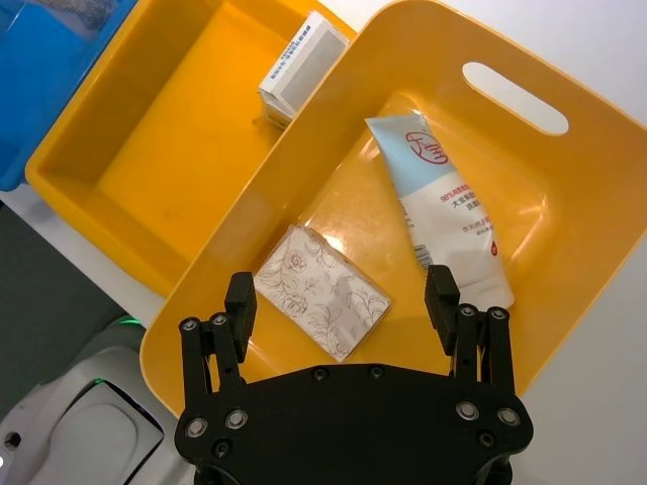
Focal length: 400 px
For this image, determine the depth of the spot at pixel [376, 359].
1. 32.9 cm 2. 7.9 cm 3. 16.1 cm
1. 32.9 cm
Checking: how far is the floral pack at [320, 294] from my camera right now?
1. 46.3 cm 2. 31.6 cm
2. 31.6 cm
Distance of the spot at pixel [44, 340] from the lens?
1. 122.0 cm 2. 64.2 cm 3. 33.8 cm
1. 122.0 cm
Please report how much more distance separates the camera from the spot at pixel [165, 229] than from the spot at pixel [421, 108].
1. 2.3 cm 2. 4.9 cm
2. 4.9 cm
